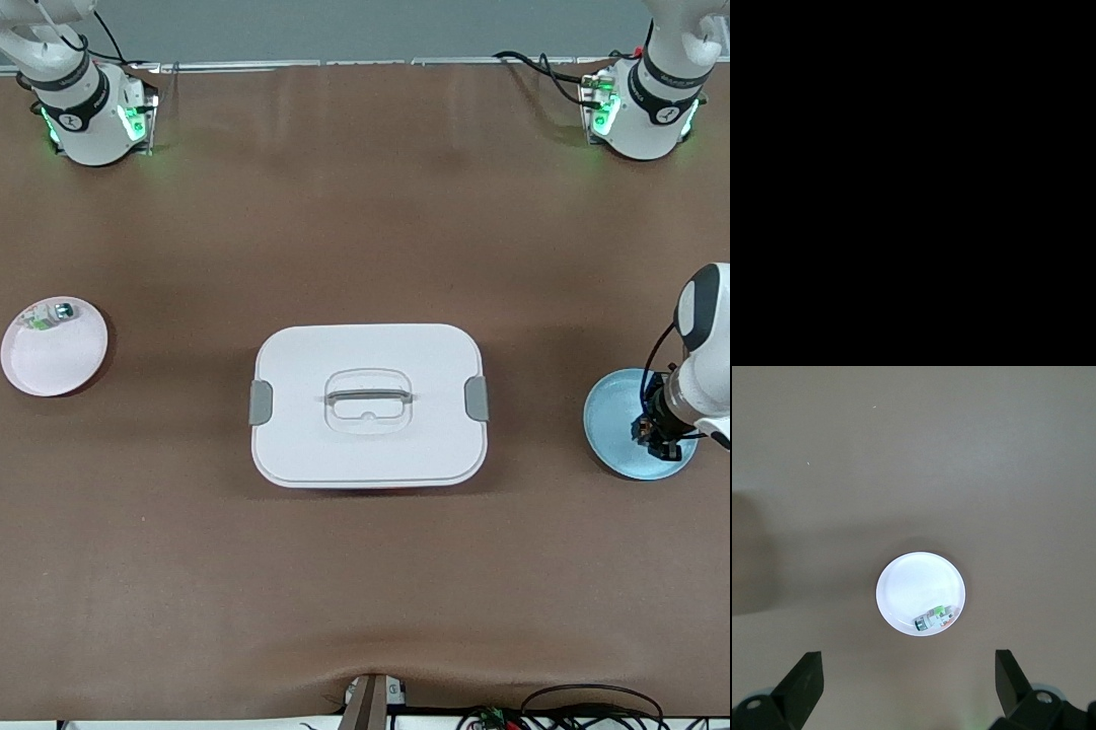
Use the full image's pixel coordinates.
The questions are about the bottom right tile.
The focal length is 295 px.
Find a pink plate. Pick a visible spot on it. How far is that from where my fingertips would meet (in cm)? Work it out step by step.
Where the fingertips would meet: pixel (909, 656), depth ~ 16.4 cm
Pink plate: pixel (920, 593), depth ~ 62.1 cm
Ahead = object depth - fingertip depth = 62.1 - 16.4 = 45.7 cm
Right of the fingertips ~ -0.6 cm
Down from the fingertips ~ 3.3 cm
Straight-line distance = sqrt(ahead**2 + right**2 + down**2) = sqrt(45.7**2 + (-0.6)**2 + 3.3**2) = 45.8 cm
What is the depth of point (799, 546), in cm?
60.5
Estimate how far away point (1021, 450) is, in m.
0.567
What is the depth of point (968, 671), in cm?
66.4
